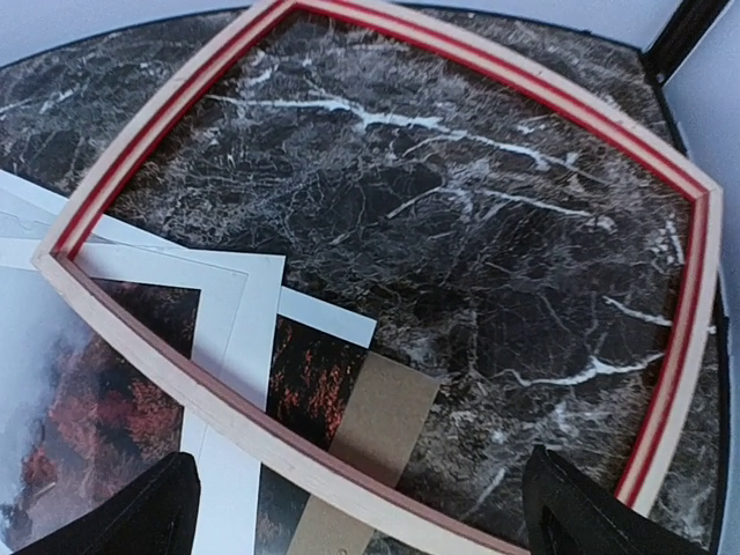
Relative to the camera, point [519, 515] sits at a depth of 7.6 inches.
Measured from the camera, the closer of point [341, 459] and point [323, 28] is point [341, 459].
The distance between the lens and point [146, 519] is 2.6 inches.
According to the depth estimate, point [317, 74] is 11.2 inches from the camera.
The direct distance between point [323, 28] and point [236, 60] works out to 3.2 inches.
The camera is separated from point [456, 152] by 10.3 inches.
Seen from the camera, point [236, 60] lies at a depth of 11.4 inches.
